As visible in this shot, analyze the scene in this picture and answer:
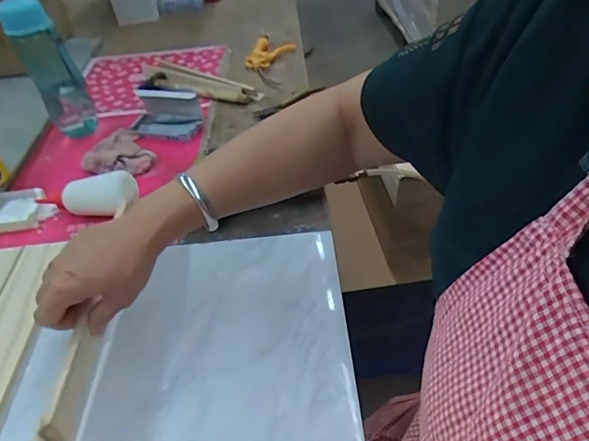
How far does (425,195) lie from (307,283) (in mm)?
382

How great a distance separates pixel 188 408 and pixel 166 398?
2.5 cm

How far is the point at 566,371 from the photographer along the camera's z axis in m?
0.163

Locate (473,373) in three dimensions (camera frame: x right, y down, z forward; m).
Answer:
(0.085, 0.073, 0.205)

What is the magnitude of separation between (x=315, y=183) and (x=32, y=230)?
1.607 ft

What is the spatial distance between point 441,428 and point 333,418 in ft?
0.683

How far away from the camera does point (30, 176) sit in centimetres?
76.3

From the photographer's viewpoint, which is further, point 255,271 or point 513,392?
point 255,271

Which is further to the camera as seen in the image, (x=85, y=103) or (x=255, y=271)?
(x=85, y=103)

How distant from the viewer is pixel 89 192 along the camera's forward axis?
63.6 cm

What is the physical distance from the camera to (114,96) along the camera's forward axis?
0.936 m

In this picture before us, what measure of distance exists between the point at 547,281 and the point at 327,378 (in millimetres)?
293

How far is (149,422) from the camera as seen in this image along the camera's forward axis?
41.0 centimetres

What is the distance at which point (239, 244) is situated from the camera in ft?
1.871

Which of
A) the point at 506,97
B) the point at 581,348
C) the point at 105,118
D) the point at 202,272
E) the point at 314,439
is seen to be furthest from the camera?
the point at 105,118

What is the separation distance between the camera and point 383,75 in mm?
335

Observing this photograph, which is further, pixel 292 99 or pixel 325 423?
pixel 292 99

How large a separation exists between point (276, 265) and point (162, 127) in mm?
421

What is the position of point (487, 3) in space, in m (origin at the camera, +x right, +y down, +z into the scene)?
(0.107, -0.120, 0.238)

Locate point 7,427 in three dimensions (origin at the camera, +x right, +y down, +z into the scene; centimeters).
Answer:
(-27.3, 19.7, 41.8)

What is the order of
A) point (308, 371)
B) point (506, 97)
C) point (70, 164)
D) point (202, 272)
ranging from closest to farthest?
point (506, 97), point (308, 371), point (202, 272), point (70, 164)

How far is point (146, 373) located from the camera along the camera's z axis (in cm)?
44.0

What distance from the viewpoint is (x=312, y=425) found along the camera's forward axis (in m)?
0.401
